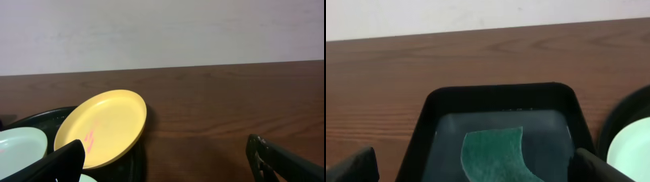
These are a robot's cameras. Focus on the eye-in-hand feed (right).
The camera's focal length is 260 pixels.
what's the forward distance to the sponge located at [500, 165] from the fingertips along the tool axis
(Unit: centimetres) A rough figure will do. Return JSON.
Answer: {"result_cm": 12}
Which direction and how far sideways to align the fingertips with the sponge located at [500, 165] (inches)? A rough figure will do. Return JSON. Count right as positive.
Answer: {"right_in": 1}
